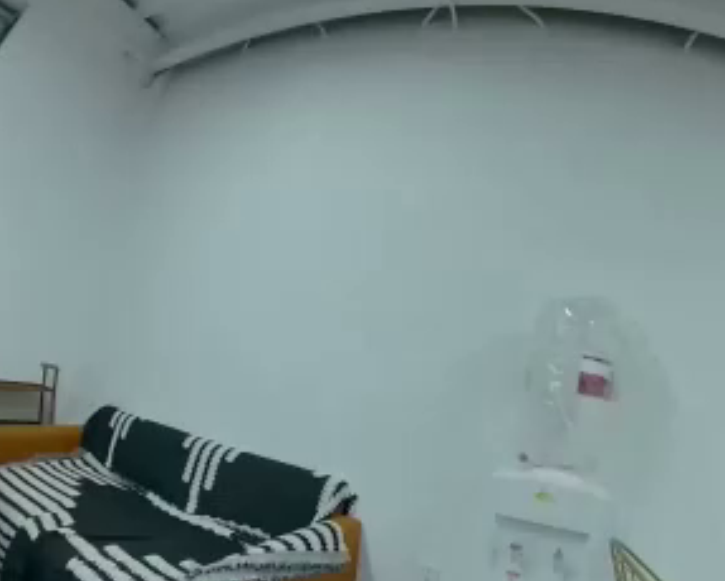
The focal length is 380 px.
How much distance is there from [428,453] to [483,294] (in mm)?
557

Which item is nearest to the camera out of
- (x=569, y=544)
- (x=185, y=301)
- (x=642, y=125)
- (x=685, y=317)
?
(x=569, y=544)

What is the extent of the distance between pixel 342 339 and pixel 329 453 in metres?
0.406

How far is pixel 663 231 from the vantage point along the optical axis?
102.3 cm

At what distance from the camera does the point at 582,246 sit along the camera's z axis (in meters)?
1.136

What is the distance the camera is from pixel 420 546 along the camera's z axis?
1.068 metres

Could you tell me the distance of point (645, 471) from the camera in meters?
0.811

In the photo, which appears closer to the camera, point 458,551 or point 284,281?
point 458,551

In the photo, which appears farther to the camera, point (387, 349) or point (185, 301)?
point (185, 301)

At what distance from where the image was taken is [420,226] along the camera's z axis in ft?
4.734

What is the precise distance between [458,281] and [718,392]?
933 millimetres

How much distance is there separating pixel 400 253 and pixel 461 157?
43.0cm

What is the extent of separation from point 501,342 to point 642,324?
45.8 cm

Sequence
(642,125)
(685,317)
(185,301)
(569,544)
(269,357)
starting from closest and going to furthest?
1. (569,544)
2. (685,317)
3. (642,125)
4. (269,357)
5. (185,301)

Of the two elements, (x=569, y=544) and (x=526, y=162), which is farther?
(x=526, y=162)

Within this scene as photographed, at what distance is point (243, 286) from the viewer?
1766mm

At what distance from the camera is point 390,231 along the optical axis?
149.7 cm

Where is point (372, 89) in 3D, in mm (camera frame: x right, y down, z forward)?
(-3, -905, 1824)

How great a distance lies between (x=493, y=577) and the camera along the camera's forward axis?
29.11 inches

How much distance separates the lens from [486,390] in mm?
1129

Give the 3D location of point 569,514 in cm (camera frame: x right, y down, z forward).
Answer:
(44.9, 50.3, 67.7)

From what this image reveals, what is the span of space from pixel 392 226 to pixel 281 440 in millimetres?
890

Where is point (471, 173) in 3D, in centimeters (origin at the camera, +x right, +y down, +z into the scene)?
(36.6, -44.3, 142.4)
